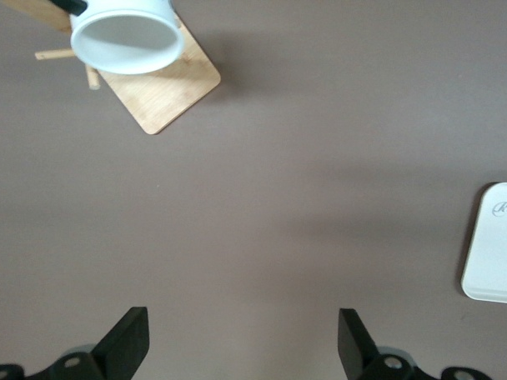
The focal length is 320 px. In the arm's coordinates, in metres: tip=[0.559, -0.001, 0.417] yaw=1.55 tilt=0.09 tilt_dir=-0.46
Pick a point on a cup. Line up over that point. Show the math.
Cup: at (121, 37)
Where the gripper would land: (266, 198)
Error right in the picture ≈ -0.127 m
Error up in the picture ≈ 0.198 m
Picture right, in the arm's axes = (cos(yaw), sin(yaw)) = (cos(1.55), sin(1.55)) = (0.021, 1.000)
Picture up, in the arm's axes = (-sin(yaw), cos(yaw)) = (-1.000, 0.021)
Move = error right × picture right + error up × picture up = -0.127 × (0.021, 1.000) + 0.198 × (-1.000, 0.021) = (-0.201, -0.123) m
Goal = tip + move = (0.559, -0.001) + (-0.201, -0.123) = (0.358, -0.124) m
Length of the move = √((-0.201)² + (-0.123)²) = 0.236 m
Already lined up (within 0.02 m)? 0.236 ≥ 0.02, so no
